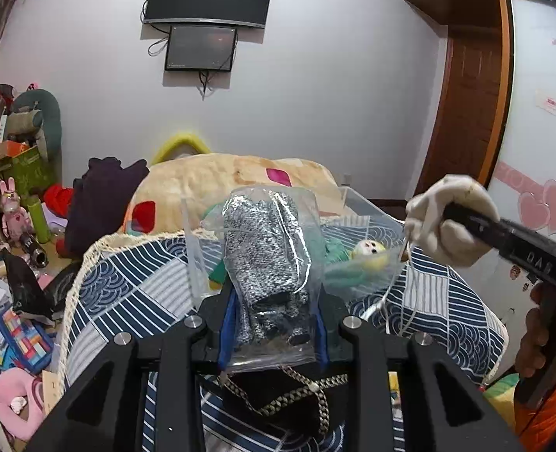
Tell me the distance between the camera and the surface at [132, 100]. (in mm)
1109
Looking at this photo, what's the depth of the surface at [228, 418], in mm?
145
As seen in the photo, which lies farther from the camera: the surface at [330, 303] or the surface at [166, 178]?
surface at [166, 178]
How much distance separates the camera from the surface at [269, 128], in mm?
1510
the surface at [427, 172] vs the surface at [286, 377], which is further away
surface at [427, 172]
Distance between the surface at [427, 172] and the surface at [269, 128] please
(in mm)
1612
